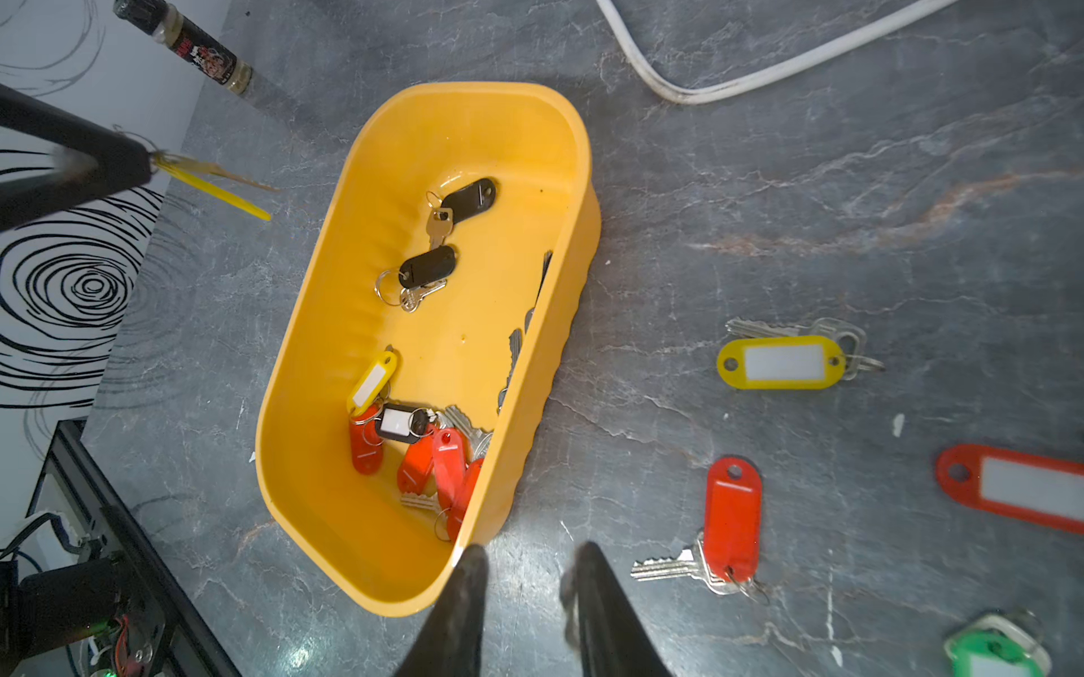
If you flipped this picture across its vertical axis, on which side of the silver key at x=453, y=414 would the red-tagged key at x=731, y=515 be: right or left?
left
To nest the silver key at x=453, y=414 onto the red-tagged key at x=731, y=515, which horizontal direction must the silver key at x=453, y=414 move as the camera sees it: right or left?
right
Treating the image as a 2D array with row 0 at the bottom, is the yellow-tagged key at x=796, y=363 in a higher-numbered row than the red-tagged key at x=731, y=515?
yes
